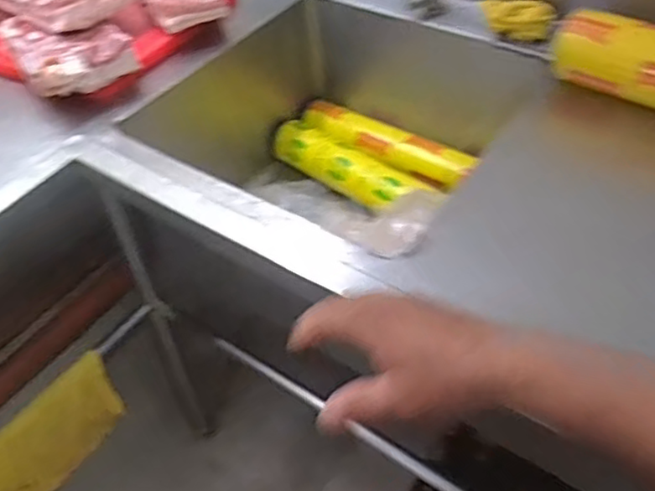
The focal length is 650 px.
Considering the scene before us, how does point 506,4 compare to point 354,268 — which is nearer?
point 354,268

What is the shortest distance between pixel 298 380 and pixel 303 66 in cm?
61.5

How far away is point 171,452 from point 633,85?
1215 mm

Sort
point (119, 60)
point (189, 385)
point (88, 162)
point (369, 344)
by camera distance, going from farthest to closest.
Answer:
point (189, 385) > point (119, 60) > point (88, 162) > point (369, 344)

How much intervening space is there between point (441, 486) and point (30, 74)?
839mm

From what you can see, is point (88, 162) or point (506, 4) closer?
point (88, 162)

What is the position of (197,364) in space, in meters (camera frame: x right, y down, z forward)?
(-0.294, 0.265, 1.507)

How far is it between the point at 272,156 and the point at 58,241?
77.0 cm

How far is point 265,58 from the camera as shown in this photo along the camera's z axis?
1.269 m

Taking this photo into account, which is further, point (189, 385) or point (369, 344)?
point (189, 385)

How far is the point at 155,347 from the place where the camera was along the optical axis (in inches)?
56.72

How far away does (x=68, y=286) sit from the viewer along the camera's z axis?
71.03 inches

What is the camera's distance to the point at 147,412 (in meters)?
1.516

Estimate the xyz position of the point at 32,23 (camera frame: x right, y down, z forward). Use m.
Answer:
(-0.482, -0.363, 1.026)

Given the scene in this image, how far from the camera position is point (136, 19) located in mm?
1113

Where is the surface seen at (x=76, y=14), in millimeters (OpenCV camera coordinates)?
(-388, -358, 971)

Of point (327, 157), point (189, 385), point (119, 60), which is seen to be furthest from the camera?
point (189, 385)

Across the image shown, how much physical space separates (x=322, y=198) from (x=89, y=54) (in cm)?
50.3

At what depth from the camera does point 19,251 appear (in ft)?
5.608

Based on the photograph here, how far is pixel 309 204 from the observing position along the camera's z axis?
4.003 feet

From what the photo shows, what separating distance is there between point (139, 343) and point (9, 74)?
25.97 inches

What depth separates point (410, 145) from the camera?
1236mm

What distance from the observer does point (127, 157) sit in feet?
2.852
